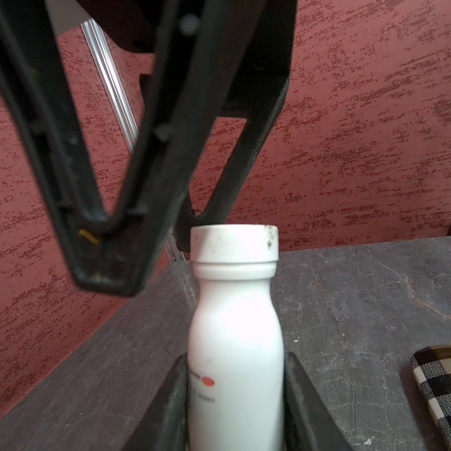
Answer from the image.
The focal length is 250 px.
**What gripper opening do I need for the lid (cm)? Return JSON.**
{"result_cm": 1.1}

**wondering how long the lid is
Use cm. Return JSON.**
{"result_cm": 2.9}

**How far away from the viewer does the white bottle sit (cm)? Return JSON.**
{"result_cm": 7.6}

